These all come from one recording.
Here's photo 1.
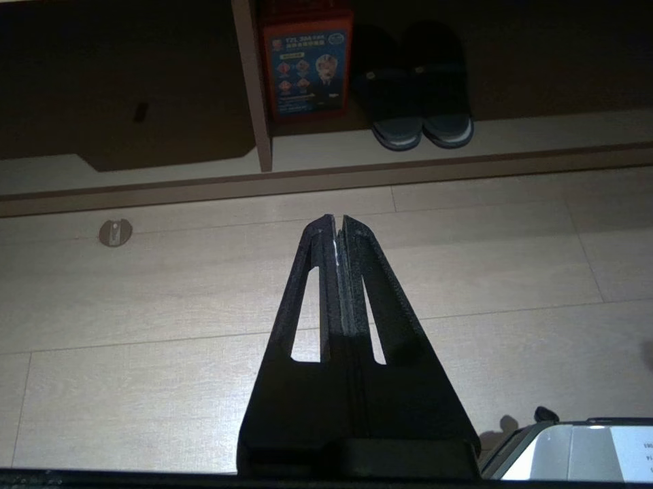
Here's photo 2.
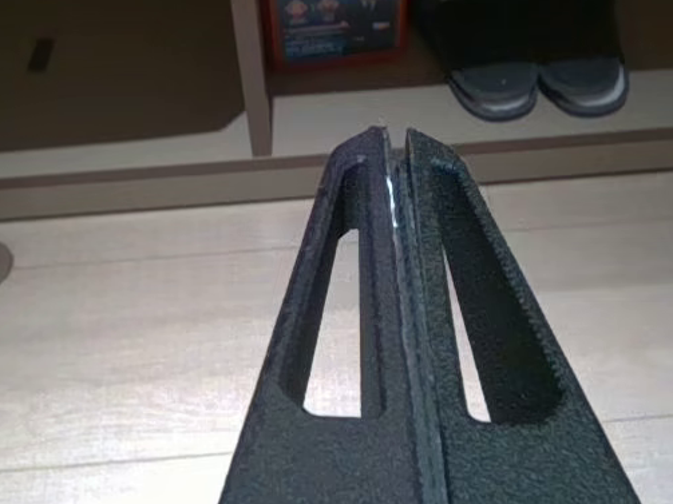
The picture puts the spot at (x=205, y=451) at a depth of 0.741m.
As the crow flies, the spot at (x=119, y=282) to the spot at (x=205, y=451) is 0.186m.
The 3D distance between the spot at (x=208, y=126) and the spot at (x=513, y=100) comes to 0.289m.
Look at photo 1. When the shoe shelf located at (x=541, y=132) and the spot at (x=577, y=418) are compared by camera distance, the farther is the shoe shelf located at (x=541, y=132).
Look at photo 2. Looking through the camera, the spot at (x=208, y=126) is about 0.827m away.
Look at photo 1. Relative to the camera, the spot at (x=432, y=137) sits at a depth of 0.761m.
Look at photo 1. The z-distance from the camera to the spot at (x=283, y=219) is 0.781m.
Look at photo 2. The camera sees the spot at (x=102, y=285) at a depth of 0.823m.
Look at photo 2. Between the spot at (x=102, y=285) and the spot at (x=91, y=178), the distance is 0.102m.
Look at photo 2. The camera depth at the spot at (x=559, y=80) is 0.823m.
